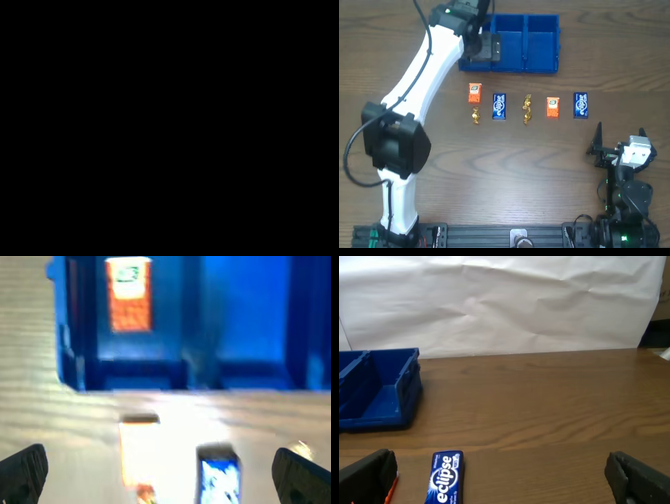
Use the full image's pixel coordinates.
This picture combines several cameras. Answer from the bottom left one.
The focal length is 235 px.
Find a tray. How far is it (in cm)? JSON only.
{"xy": [245, 377], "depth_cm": 21.5}
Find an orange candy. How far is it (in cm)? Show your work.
Location: (129, 293)
Opposite edges: (108, 293), (150, 293)
Span in pixels = 150 - 108 = 42 px
Physical span ≈ 3.7 cm
Distance = focal length · physical span / span in pixels = 235 · 3.7 / 42 = 20.7 cm
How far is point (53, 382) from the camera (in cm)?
23.4
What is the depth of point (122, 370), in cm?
22.1
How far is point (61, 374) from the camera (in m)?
0.151
